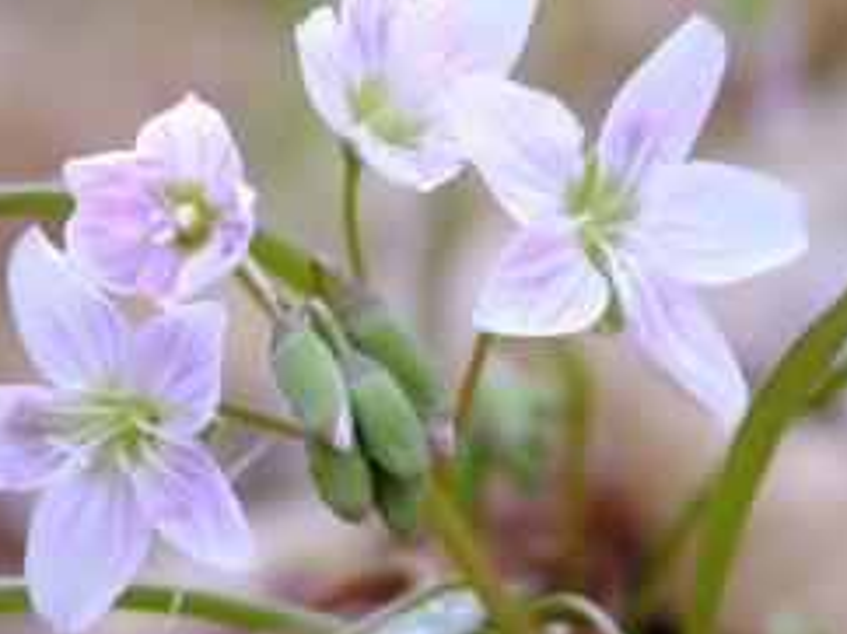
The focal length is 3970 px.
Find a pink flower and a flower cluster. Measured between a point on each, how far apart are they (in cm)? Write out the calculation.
Pink flower: pixel (628, 215), depth ≈ 18.9 cm
Flower cluster: pixel (337, 327), depth ≈ 19.2 cm
Difference across the image ≈ 1.5 cm
Depth difference = 19.2 − 18.9 = 0.3 cm
Distance = √(difference across the image² + depth difference²) = √(1.5² + 0.3²) = 1.5 cm
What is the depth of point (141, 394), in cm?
19.0
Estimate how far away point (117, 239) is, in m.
0.186
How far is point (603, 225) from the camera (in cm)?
18.8
